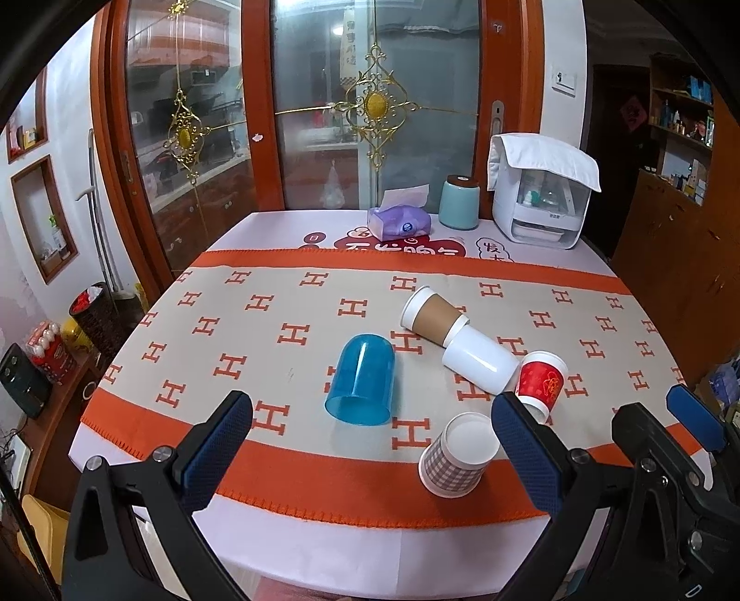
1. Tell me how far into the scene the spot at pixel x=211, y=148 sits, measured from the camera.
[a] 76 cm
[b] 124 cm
a
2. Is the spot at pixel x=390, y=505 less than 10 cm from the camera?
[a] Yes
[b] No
b
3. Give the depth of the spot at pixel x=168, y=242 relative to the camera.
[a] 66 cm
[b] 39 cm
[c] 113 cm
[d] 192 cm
c
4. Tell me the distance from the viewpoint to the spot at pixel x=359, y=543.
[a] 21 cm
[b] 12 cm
a
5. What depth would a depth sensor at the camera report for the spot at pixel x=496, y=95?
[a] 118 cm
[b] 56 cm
b
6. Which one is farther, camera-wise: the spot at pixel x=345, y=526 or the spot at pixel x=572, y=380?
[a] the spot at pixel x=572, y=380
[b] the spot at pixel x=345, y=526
a
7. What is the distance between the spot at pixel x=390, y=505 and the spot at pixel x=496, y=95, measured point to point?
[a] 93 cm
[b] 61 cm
a
